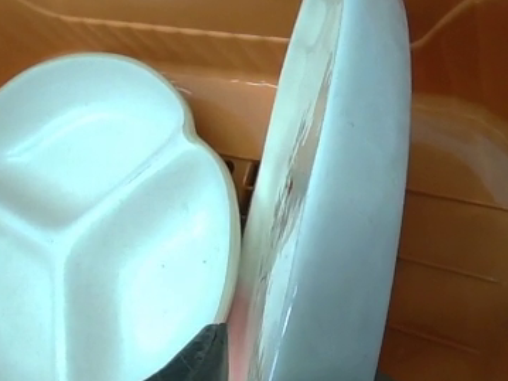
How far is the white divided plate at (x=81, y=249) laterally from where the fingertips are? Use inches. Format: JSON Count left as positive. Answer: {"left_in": 4.0}
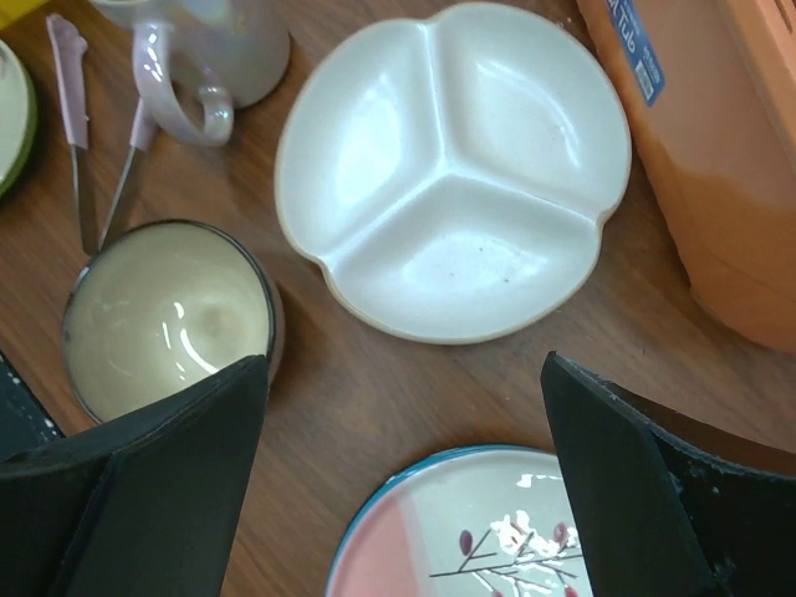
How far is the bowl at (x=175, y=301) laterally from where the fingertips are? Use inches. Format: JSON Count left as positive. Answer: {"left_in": 6.2}
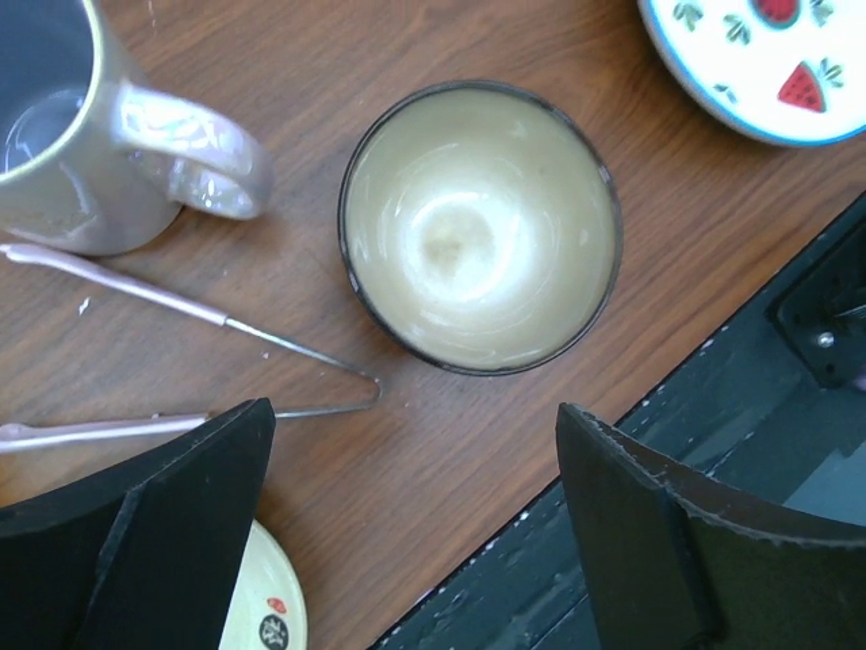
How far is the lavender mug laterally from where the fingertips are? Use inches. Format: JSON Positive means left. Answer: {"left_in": 3.9}
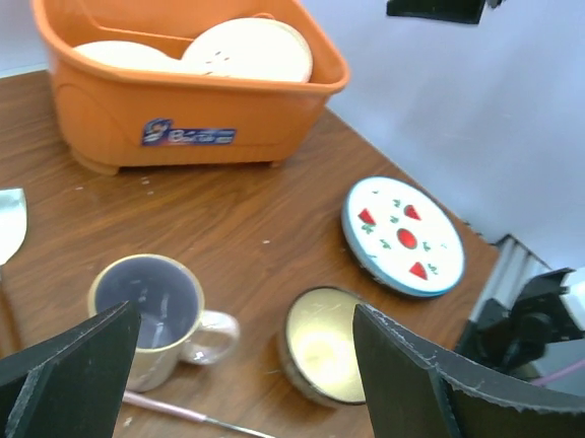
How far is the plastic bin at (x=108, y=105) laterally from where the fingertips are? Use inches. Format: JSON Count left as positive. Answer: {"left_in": 6.1}
